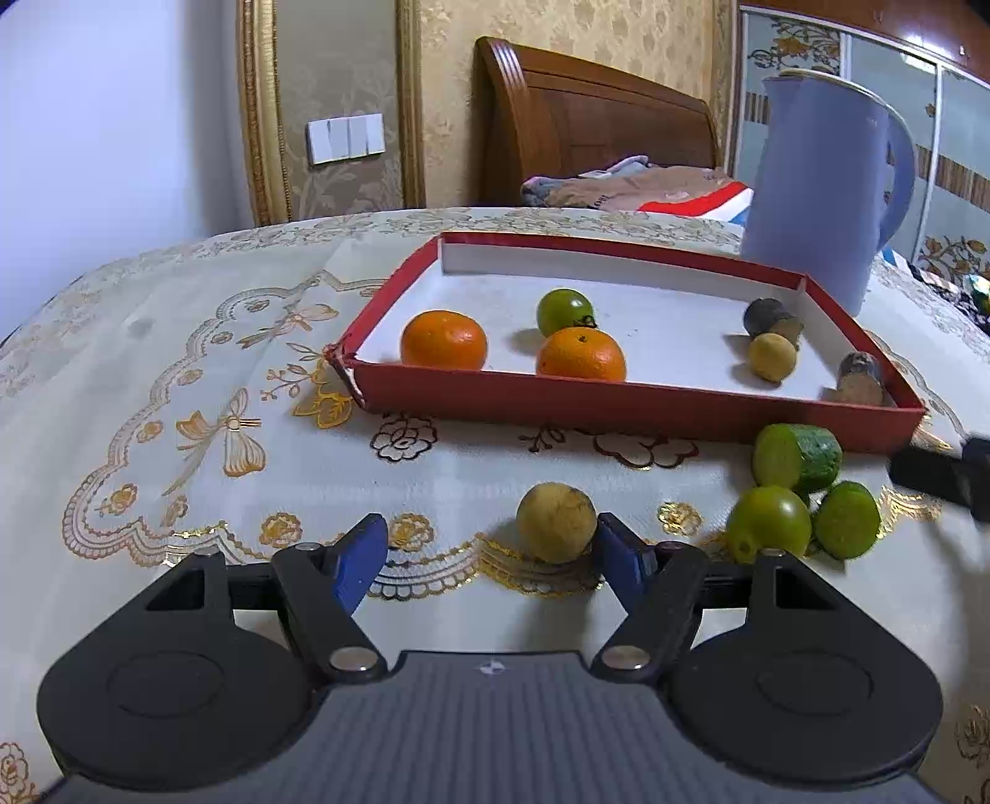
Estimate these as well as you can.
Which object lies further away from the lens, the brownish-yellow fruit @ (555, 517) or the wooden headboard @ (562, 115)?
The wooden headboard.
Which is closer to where the photo was taken from, the green fruit @ (768, 514) or the cream embroidered cloth @ (173, 411)?
The green fruit.
What is the distance between the cream embroidered cloth @ (173, 411) and the green fruit @ (768, 514), measured point to point?
297 millimeters.
Not the length, the width: how wide is the brownish-yellow fruit @ (555, 517)?
25 millimeters.
What is the depth value of the red tray @ (479, 280)?
353 millimeters.
